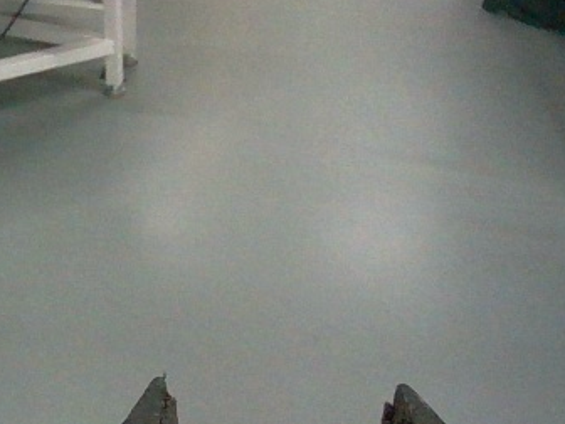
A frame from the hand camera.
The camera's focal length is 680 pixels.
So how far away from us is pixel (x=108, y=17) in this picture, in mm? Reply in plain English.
Measured from the camera, pixel (x=108, y=17) is 1844 mm away.
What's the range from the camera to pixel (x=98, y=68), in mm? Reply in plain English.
The distance from the camera to pixel (x=98, y=68) is 2100 mm.
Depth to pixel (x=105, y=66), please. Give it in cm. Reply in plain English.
Pixel (x=105, y=66) has a depth from the camera of 194.6 cm.
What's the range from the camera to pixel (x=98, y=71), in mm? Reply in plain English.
Pixel (x=98, y=71) lies at roughly 2082 mm from the camera.
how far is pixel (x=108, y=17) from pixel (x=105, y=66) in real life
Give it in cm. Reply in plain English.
Measured in 3D, the distance from pixel (x=105, y=66) to pixel (x=108, y=17) is 15.5 cm.
